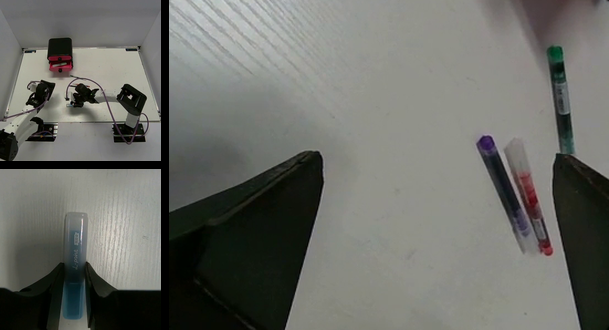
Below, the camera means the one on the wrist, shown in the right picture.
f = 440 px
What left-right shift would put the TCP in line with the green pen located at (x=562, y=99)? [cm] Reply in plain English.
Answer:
Laterally, the green pen located at (x=562, y=99) lies away from the gripper tips by 9.5 cm right.
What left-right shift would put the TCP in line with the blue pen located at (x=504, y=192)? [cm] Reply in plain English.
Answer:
Laterally, the blue pen located at (x=504, y=192) lies away from the gripper tips by 4.5 cm right.
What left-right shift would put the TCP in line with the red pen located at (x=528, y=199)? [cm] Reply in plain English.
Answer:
Laterally, the red pen located at (x=528, y=199) lies away from the gripper tips by 6.9 cm right.
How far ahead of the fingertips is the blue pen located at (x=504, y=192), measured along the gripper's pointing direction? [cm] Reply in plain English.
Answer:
For the fingertips to be even with the blue pen located at (x=504, y=192), the arm must advance 8.0 cm.
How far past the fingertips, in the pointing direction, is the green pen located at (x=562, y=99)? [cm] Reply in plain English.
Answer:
The forward distance from the fingertips along the tool axis to the green pen located at (x=562, y=99) is 15.2 cm.
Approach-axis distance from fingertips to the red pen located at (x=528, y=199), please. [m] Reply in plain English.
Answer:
The fingertips would draw even with the red pen located at (x=528, y=199) after a forward move of 0.090 m.
